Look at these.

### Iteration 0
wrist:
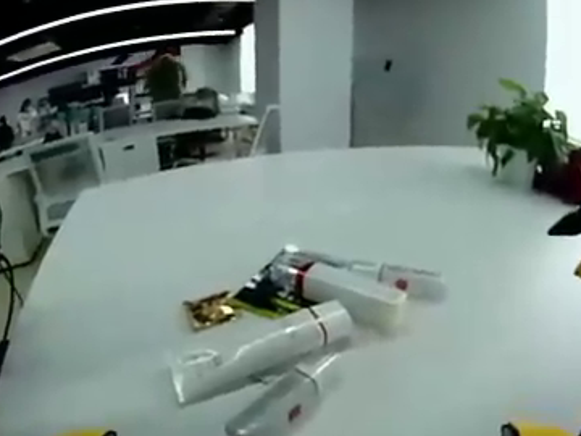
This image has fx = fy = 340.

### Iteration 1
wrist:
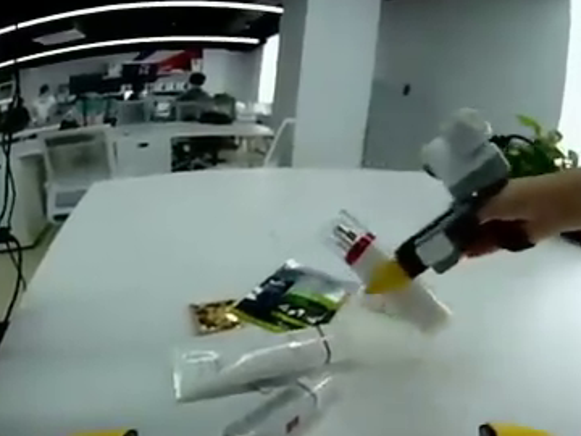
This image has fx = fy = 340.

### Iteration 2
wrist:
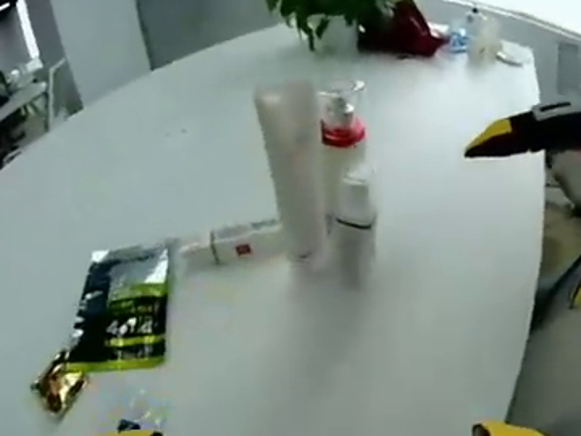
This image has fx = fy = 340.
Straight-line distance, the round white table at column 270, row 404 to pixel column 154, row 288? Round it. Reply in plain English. Just about 18 centimeters.
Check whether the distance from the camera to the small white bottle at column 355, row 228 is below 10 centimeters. no
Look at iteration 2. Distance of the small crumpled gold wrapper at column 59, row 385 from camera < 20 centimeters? no
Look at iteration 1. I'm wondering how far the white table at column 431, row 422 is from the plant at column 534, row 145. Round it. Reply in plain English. Roughly 101 centimeters in a straight line.
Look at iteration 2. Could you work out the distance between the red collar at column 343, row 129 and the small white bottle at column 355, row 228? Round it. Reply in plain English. Best guess: 8 centimeters.
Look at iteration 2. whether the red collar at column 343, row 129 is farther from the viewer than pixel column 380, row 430 yes
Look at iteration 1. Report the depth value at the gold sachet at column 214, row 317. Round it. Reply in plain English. 40 centimeters from the camera.
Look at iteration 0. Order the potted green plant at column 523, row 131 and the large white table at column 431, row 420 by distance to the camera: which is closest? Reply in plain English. The large white table is the nearer one.
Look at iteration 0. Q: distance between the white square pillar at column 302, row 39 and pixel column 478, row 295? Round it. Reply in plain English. That's roughly 286 centimeters.
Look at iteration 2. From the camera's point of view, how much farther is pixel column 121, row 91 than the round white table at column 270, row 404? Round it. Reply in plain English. 74 centimeters more distance.
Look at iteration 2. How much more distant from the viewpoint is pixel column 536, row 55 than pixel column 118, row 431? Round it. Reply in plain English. It's 132 centimeters deeper.
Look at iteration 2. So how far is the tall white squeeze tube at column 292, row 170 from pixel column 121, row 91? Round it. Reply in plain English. Straight line: 99 centimeters.
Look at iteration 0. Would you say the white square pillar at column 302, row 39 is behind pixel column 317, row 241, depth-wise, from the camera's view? yes
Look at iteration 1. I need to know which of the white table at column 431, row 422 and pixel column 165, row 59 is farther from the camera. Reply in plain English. pixel column 165, row 59
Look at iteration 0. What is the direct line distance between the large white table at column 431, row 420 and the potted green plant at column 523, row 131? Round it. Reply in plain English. I'd say 98 centimeters.
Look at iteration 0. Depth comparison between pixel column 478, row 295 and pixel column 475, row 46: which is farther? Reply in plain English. Farther: pixel column 475, row 46
